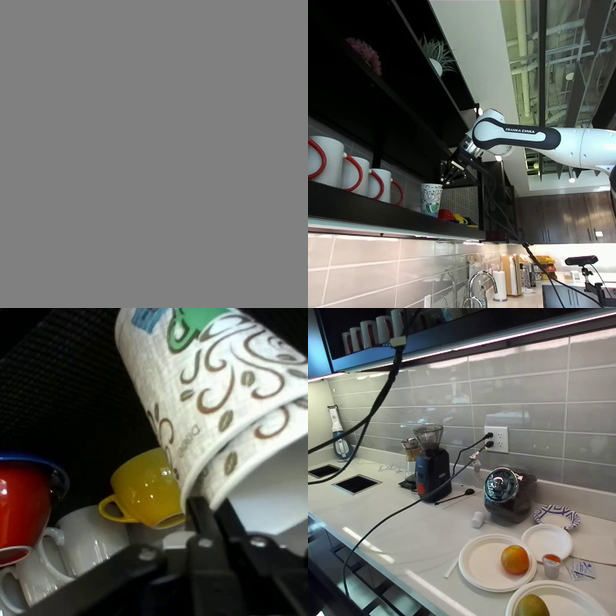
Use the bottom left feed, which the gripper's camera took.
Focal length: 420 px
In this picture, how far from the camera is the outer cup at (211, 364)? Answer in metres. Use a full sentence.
Along the camera's viewing axis, the outer cup at (211, 364) is 0.172 meters out.
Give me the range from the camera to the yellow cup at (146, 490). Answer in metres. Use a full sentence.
In camera coordinates, the yellow cup at (146, 490) has a depth of 0.405 meters.
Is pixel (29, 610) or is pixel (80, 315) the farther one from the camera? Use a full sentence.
Comparing how far pixel (29, 610) and pixel (80, 315) are from the camera, the farther is pixel (80, 315).
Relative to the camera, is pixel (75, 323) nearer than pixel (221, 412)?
No.
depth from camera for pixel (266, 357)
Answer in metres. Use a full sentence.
Pixel (266, 357) is at a depth of 0.166 meters.
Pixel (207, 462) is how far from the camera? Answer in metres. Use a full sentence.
Measured from the camera, pixel (207, 462) is 0.162 meters away.
